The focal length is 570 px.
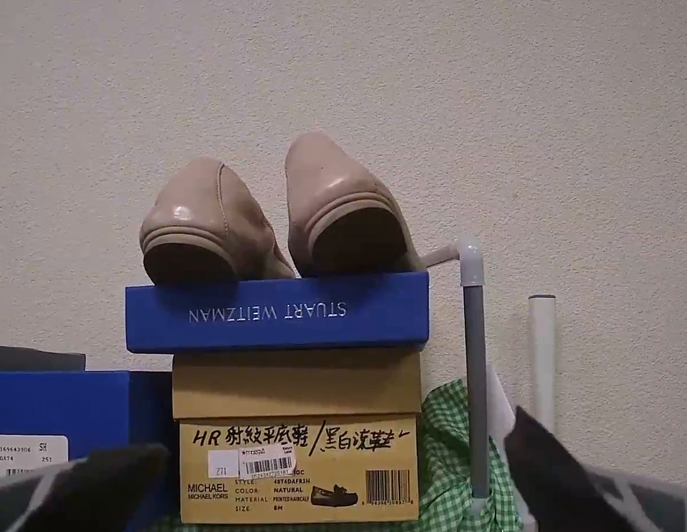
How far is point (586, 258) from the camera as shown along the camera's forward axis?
674 mm

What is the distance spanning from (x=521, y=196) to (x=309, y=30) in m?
0.328

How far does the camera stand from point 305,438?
1.044 feet

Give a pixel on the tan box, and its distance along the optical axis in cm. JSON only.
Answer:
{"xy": [296, 477], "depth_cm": 31.5}

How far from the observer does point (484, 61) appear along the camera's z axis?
2.285 ft

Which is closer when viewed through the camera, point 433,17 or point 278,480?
point 278,480

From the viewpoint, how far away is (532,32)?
70.2 centimetres

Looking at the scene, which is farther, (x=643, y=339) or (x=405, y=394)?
(x=643, y=339)

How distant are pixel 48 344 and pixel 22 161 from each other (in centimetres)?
22.9

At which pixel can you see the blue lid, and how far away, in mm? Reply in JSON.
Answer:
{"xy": [275, 313], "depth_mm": 295}

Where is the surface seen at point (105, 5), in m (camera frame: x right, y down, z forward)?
(-0.300, -0.334, 0.691)

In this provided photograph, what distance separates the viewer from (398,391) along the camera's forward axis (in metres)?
0.318

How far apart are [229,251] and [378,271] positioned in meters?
0.080

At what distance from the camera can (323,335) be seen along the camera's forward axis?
292mm

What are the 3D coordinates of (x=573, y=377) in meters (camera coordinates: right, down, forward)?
(0.276, 0.130, 0.658)

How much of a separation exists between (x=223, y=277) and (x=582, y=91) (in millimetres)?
584

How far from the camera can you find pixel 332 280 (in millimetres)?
292

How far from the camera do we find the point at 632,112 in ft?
2.281
